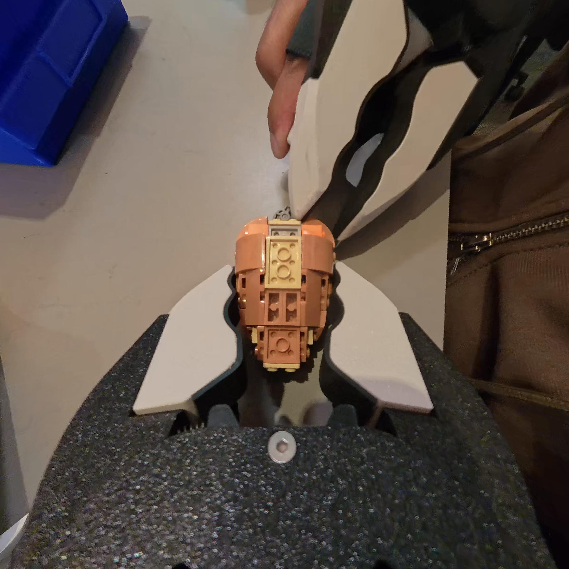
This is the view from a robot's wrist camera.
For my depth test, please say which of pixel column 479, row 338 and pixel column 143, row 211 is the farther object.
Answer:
Pixel column 143, row 211
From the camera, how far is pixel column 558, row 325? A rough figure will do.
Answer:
10 centimetres
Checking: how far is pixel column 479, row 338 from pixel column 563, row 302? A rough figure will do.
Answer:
4 centimetres
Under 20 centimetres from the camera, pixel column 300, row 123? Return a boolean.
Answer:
True
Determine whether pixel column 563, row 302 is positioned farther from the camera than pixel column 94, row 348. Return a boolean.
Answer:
False
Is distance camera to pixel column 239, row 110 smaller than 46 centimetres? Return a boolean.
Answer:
True
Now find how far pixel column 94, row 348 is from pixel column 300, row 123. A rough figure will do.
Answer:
18 centimetres
